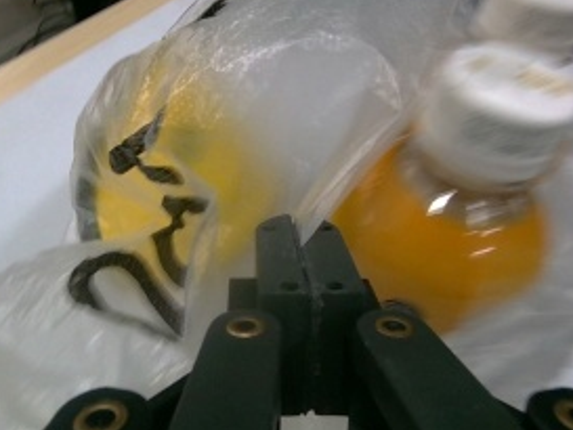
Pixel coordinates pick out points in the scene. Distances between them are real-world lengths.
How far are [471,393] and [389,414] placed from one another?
0.011 meters

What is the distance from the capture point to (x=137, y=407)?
2.19 inches

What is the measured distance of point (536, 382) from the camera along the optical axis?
0.235 metres

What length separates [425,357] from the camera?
6.5 cm

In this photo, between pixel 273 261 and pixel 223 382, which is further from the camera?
pixel 273 261

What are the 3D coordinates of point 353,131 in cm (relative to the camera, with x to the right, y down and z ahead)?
(1.8, -2.3, 13.0)

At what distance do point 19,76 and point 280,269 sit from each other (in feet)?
1.306

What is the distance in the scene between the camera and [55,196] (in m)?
0.279

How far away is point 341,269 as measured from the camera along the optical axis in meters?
0.089

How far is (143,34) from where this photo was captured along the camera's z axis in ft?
1.385

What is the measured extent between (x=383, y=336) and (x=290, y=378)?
1.9cm

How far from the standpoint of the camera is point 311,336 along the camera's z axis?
0.080 metres

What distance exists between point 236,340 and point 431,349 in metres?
0.028

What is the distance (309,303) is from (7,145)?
0.306 m

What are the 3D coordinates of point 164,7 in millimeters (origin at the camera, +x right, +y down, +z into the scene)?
(-126, -214, 463)

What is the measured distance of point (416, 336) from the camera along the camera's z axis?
0.070 m

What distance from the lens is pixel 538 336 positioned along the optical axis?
9.78 inches

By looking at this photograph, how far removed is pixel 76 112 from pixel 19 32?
1.782 m

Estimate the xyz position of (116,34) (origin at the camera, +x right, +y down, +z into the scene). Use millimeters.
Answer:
(-161, -171, 421)
